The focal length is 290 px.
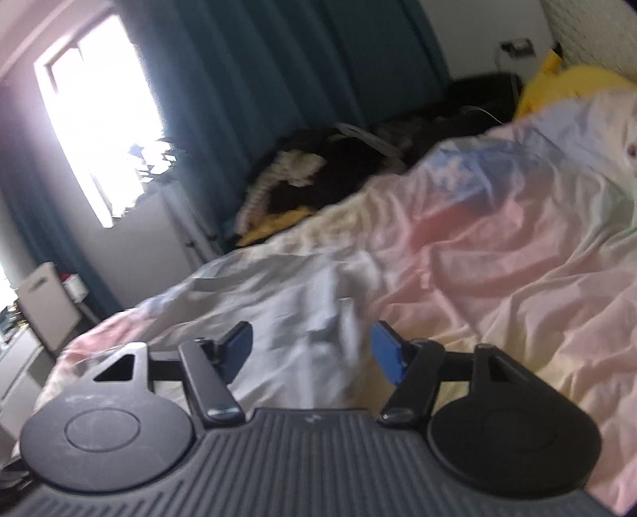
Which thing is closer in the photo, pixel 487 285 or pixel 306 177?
pixel 487 285

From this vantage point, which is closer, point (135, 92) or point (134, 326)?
point (134, 326)

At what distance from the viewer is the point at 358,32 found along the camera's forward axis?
50.99 inches

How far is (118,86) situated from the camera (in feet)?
4.408

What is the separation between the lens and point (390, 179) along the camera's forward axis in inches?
23.30

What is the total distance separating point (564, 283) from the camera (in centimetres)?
22.6

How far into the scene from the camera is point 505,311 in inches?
9.60

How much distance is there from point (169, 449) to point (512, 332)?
11.18 inches

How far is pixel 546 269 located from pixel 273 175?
1.244m

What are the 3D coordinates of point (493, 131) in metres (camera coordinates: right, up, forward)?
(0.444, 0.303, 0.573)

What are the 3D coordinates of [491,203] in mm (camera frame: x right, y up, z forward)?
(272, 80, 381)

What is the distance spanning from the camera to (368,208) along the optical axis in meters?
0.538

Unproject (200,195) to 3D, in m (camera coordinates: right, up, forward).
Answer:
(-0.558, 0.314, 1.423)

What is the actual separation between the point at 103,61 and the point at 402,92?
1914 millimetres

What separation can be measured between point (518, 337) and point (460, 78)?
69.69 inches

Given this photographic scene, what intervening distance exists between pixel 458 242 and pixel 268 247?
38.0 centimetres

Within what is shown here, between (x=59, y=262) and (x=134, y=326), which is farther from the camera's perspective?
(x=59, y=262)

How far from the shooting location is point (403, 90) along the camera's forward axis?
1.471 metres

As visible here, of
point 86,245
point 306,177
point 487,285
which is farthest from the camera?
point 86,245

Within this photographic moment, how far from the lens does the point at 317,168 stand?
117.9 cm

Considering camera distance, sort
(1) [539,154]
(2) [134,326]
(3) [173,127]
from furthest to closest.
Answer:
(3) [173,127], (2) [134,326], (1) [539,154]

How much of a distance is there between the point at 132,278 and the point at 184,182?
2.966 ft

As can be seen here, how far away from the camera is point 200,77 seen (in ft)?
4.227
